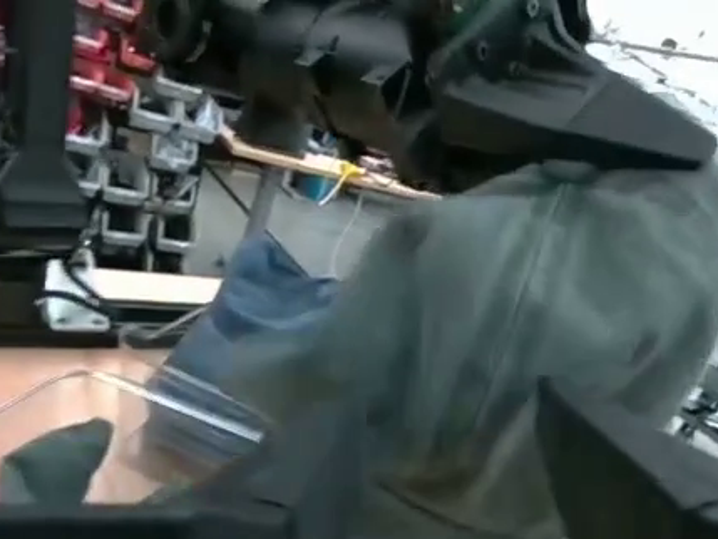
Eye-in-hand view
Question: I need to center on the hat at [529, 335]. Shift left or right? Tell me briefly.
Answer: That's right.

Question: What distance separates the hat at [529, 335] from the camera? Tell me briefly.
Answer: About 13.1 cm from the camera.

